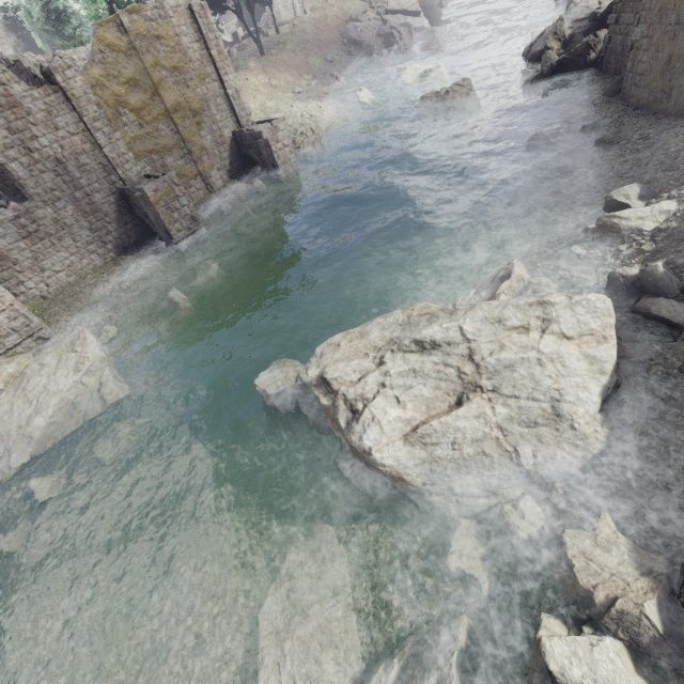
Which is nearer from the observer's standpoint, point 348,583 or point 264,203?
point 348,583

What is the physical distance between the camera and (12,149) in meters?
15.9

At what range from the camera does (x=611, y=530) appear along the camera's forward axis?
19.4 feet

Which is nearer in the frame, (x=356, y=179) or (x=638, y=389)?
(x=638, y=389)

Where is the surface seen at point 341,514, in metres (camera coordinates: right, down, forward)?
(-0.01, 4.44, 8.80)

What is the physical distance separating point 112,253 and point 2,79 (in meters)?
8.27

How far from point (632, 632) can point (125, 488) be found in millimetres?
12760

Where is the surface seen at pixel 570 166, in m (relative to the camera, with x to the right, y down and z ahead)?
(9.81, -7.56, 14.70)

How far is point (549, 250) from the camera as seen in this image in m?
11.8

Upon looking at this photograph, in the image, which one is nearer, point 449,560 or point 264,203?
point 449,560

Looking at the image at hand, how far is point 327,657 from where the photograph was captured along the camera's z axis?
22.1ft

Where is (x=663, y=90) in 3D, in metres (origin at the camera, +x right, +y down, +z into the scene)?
(12.80, -10.03, 13.63)

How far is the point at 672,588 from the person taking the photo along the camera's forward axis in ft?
17.2

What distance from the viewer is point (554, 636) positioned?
5254 millimetres

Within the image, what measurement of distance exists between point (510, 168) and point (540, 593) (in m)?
18.0

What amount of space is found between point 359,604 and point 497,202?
53.3ft

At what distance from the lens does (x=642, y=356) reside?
7770mm

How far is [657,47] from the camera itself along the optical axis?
13617mm

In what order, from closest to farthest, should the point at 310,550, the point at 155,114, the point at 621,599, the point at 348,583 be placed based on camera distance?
the point at 621,599 → the point at 348,583 → the point at 310,550 → the point at 155,114

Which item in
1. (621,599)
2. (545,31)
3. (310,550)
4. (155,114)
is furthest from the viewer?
(545,31)

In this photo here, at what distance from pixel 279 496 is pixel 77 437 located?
8631mm

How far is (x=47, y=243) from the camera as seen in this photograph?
17.6 metres

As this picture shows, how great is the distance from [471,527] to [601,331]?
5.05 m
